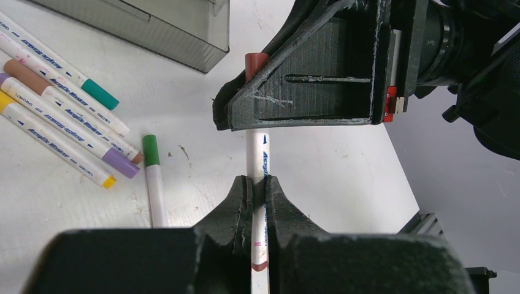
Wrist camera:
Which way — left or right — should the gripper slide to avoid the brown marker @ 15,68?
right

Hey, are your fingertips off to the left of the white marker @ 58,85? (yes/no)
no

